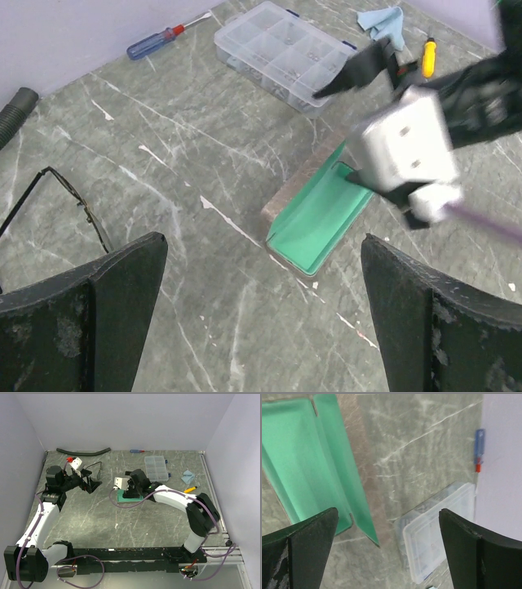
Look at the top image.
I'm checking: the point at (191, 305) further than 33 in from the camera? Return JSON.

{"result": false}

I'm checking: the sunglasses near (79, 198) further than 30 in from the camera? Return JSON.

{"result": false}

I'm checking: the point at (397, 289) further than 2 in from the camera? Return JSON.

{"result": true}

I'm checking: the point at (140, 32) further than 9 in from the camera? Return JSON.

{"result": true}

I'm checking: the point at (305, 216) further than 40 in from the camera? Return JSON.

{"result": false}

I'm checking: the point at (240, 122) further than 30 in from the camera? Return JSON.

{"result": false}

